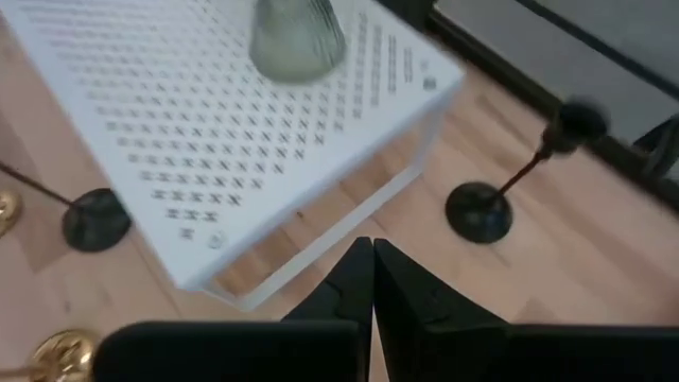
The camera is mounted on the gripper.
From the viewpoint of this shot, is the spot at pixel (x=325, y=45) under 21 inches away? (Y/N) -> Y
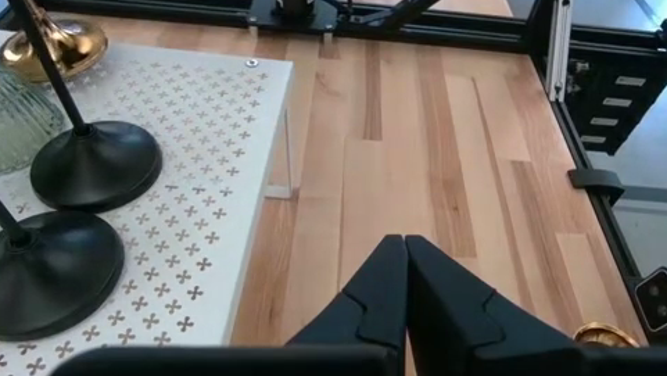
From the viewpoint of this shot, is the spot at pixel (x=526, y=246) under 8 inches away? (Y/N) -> N
